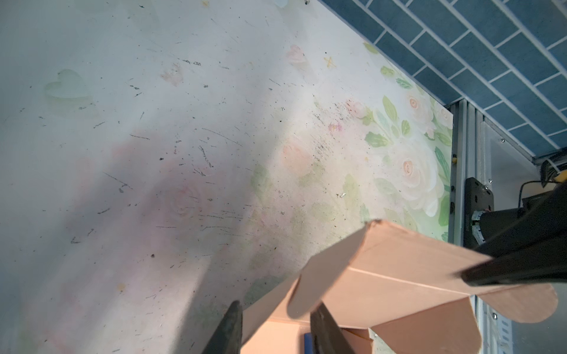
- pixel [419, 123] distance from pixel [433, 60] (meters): 0.156
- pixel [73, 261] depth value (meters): 0.174
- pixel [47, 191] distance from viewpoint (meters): 0.180
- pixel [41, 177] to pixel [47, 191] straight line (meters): 0.014
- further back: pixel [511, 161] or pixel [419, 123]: pixel [511, 161]
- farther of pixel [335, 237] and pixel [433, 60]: pixel [433, 60]
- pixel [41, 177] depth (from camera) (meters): 0.181
